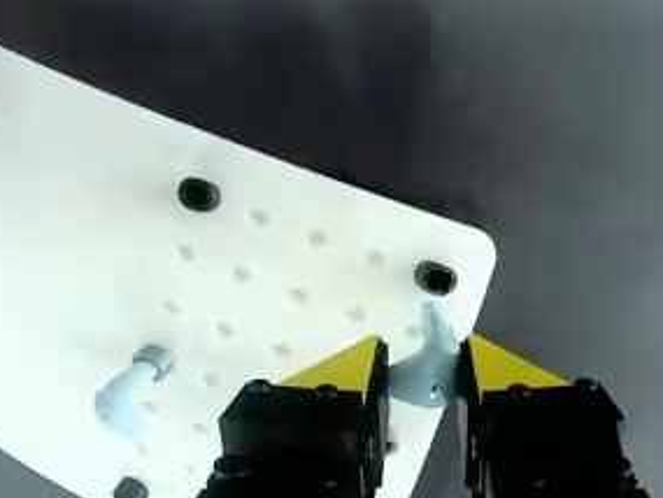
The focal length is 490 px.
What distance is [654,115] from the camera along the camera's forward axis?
0.165m

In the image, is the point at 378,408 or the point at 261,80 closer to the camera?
the point at 378,408

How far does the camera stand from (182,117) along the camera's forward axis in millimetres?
165

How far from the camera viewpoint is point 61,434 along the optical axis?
167 millimetres

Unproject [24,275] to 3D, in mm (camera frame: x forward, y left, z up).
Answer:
(162, 119, -15)

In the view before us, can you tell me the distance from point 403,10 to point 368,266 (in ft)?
0.303

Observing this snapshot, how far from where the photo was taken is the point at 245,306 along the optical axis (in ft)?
0.536

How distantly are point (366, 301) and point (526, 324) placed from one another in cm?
6.1

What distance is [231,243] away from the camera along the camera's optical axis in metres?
0.162

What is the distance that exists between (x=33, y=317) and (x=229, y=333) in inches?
3.16

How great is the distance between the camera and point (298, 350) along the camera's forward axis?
0.540ft

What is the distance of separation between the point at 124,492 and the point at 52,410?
41 mm

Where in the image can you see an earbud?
(424,352)

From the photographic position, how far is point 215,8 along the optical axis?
162 millimetres

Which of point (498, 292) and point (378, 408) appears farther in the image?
point (498, 292)

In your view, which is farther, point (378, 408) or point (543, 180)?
point (543, 180)

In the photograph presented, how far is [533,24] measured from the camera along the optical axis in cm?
16.2

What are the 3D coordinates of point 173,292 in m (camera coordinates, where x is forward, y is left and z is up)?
(0.163, 0.054, -0.016)
